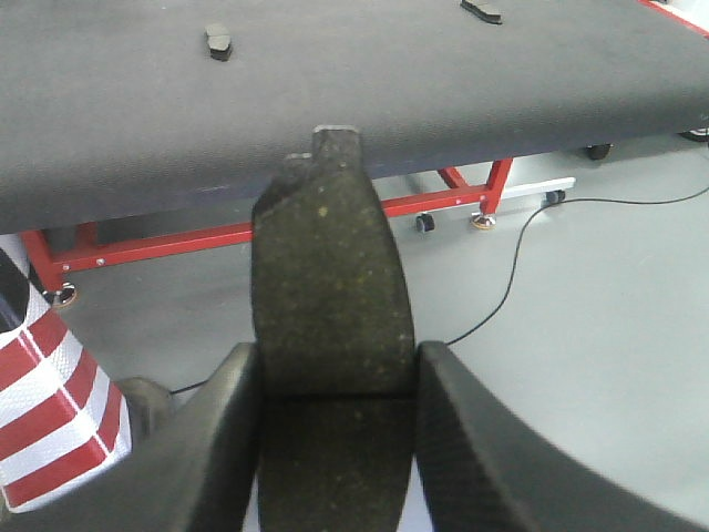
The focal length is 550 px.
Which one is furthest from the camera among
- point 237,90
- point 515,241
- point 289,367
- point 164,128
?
point 515,241

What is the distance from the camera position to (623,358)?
4.720 feet

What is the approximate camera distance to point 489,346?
145.6 cm

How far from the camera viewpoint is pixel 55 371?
86.7cm

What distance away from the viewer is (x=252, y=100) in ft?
2.43

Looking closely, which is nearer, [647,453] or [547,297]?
[647,453]

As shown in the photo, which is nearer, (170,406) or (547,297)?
(170,406)

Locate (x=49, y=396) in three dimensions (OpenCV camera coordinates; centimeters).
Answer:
(-45.7, 24.2, 87.0)

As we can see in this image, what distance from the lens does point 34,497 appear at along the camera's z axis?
3.240ft

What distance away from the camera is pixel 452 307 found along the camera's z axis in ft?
5.09

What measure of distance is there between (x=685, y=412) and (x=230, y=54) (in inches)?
51.69

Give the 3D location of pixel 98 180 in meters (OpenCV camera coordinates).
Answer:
(-0.279, -0.072, 0.635)

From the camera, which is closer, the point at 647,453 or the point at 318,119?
the point at 318,119

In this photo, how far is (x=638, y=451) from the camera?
125.2 cm

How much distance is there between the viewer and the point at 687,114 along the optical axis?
2.746 feet

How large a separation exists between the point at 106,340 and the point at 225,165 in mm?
970

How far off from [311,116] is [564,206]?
1.46 metres

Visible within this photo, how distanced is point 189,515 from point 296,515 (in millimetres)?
58

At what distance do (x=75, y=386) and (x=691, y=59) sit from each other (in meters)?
1.14

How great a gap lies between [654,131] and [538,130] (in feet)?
0.63

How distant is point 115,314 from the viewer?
4.956 ft

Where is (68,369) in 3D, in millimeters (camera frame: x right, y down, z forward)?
(-445, 209, 905)

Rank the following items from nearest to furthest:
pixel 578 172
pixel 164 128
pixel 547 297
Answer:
pixel 164 128 < pixel 547 297 < pixel 578 172
